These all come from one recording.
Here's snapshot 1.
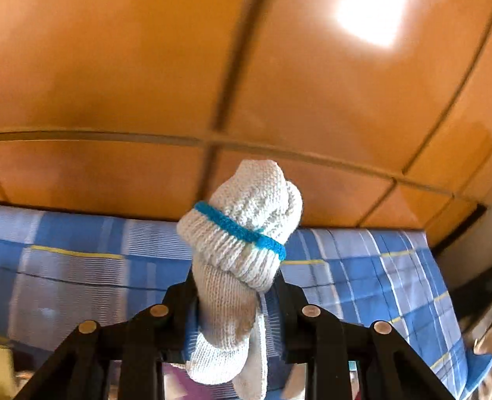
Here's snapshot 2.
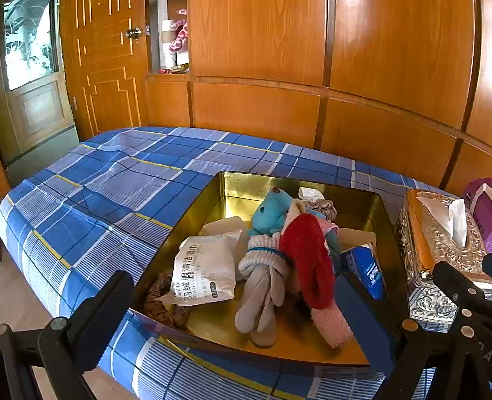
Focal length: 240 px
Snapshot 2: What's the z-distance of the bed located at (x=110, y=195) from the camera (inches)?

The bed located at (x=110, y=195) sits about 17 inches away.

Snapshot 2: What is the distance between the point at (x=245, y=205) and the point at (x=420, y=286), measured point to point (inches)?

~12 inches

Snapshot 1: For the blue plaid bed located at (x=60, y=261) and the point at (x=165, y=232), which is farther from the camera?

the point at (x=165, y=232)

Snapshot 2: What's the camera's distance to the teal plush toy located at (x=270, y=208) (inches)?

Maybe 12 inches.

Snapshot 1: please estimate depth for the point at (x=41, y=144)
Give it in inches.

The depth is 9 inches.

